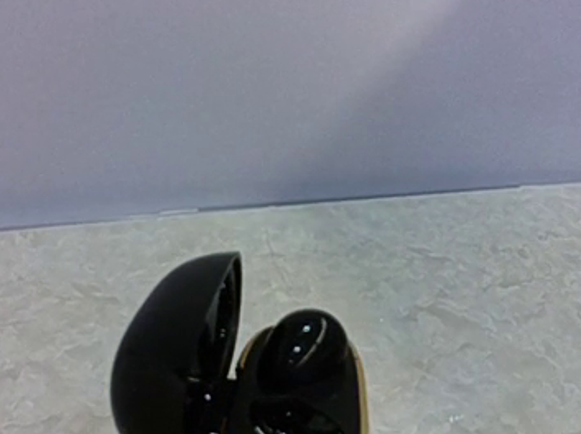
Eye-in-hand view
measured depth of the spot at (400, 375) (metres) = 0.443
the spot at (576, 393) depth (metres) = 0.440
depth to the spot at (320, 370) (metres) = 0.093
